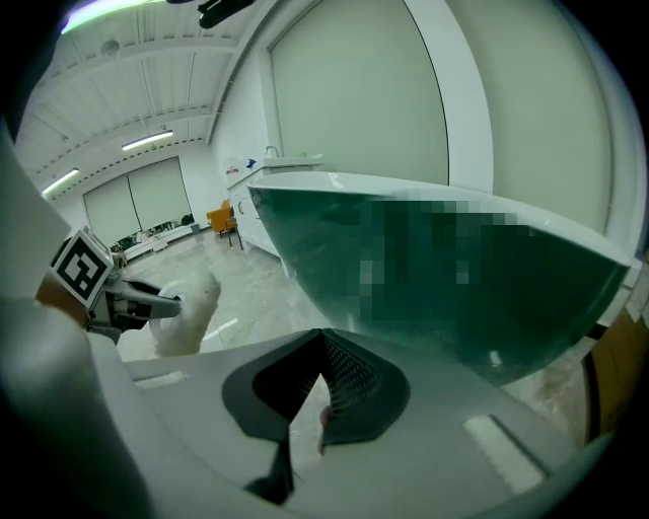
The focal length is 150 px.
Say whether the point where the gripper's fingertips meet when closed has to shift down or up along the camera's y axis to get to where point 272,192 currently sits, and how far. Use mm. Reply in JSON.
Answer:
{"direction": "up", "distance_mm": 193}

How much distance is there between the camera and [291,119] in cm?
118.9

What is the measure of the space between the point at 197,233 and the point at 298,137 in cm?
445.1

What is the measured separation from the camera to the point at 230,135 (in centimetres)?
199.8

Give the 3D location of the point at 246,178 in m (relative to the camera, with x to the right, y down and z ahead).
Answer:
(-0.536, -0.543, 0.942)

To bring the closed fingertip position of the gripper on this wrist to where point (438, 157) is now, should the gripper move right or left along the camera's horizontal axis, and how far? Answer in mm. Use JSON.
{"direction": "right", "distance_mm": 614}

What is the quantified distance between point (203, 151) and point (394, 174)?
17.785 ft

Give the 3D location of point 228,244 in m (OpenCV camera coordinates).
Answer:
(-1.417, -0.174, 2.077)

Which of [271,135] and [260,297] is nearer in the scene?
[260,297]

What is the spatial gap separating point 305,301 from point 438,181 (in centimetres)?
98.7

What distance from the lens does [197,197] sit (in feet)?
12.077

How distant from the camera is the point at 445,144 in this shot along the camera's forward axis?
55.7 cm

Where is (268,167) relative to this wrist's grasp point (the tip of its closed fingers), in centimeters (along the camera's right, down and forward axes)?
(-30.8, -55.8, 66.8)

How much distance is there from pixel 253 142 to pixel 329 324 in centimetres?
218.0

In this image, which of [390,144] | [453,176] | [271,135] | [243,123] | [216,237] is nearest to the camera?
[453,176]

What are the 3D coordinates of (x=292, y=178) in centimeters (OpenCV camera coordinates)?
(-16.0, -40.1, 73.4)

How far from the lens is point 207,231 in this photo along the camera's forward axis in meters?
3.628

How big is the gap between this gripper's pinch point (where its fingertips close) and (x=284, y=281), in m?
0.971

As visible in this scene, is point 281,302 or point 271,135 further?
point 271,135

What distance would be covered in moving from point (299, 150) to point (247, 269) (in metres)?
1.219

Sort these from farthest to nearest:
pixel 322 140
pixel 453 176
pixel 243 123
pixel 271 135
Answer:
pixel 243 123, pixel 271 135, pixel 322 140, pixel 453 176

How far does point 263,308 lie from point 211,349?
34.0 cm

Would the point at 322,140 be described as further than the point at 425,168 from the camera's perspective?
Yes

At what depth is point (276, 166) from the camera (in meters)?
0.806

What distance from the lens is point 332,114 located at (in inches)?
35.76

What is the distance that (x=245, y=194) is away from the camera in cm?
106.3

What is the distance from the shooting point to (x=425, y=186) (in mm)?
599
